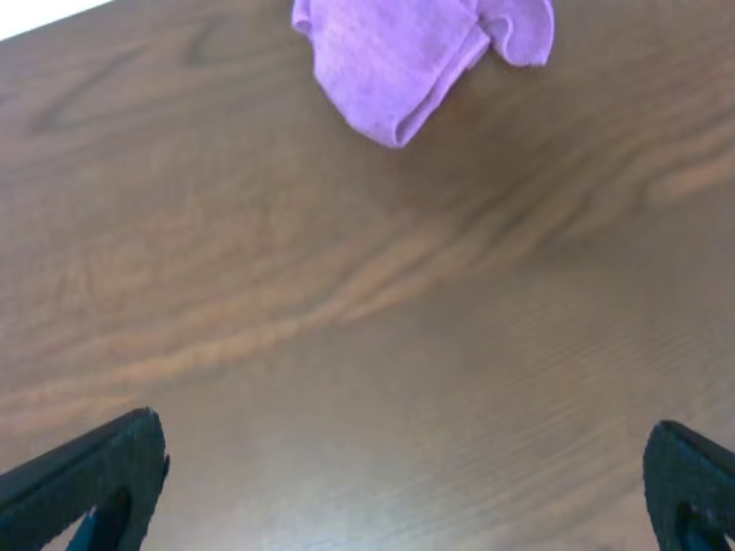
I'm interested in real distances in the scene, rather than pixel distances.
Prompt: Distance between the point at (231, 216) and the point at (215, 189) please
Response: around 2.8 cm

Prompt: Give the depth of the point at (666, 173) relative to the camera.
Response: around 33.0 cm

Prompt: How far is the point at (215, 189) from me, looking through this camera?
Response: around 38.5 cm

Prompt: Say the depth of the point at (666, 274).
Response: around 31.3 cm

